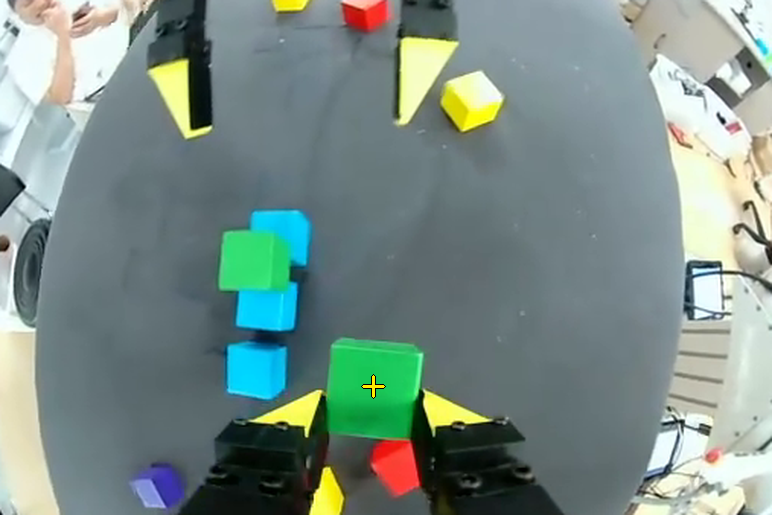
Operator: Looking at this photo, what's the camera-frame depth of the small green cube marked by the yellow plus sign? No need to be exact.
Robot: ~10 cm
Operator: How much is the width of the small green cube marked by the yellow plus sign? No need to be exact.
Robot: ~3 cm
